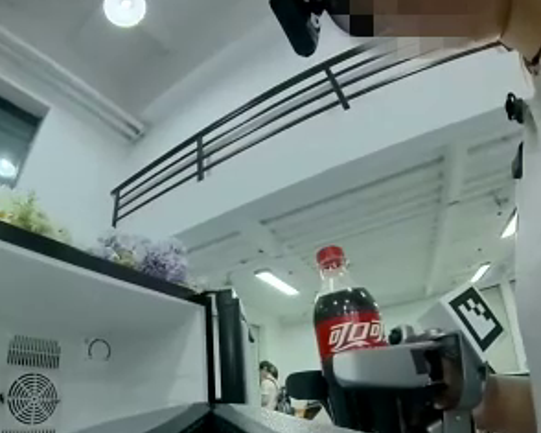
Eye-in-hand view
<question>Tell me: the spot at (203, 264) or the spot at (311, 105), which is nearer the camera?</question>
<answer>the spot at (311, 105)</answer>
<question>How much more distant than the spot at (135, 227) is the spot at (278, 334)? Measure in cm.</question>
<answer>288 centimeters</answer>
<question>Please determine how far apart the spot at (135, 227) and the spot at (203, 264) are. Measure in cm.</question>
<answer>103 centimeters</answer>
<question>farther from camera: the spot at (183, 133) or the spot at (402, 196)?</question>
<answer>the spot at (183, 133)</answer>
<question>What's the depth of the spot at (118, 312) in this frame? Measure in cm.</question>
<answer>36 centimeters</answer>
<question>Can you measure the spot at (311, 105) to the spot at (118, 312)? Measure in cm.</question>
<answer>259 centimeters</answer>
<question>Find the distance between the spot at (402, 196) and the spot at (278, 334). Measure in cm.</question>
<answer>432 centimeters</answer>
